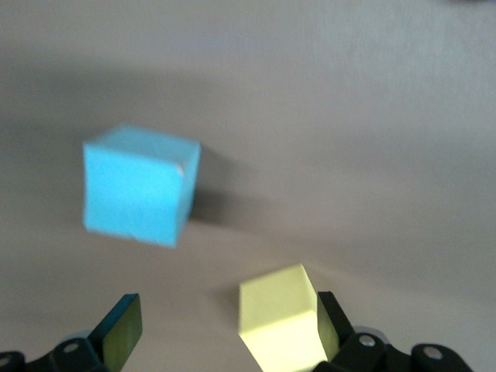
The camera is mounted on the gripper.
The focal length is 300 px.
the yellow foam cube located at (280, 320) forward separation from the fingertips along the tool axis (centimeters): 6.8
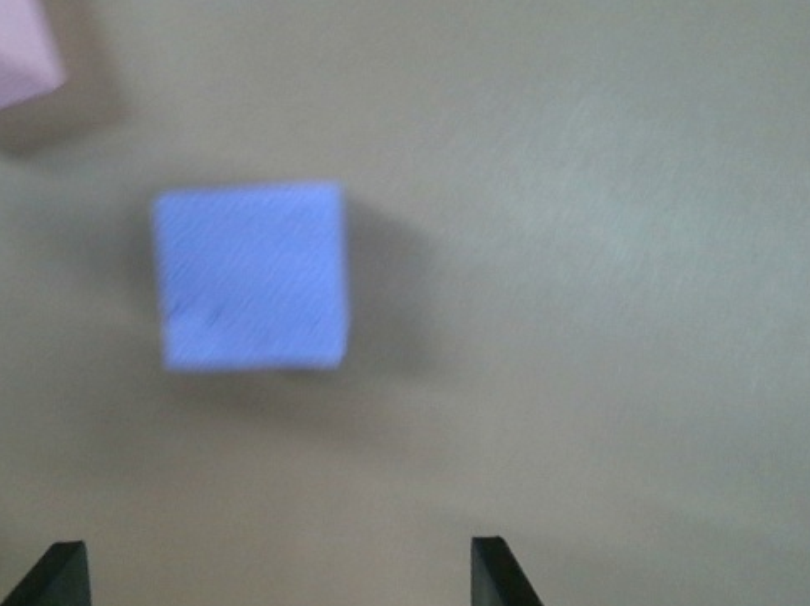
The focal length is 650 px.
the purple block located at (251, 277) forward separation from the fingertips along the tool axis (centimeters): 6.1
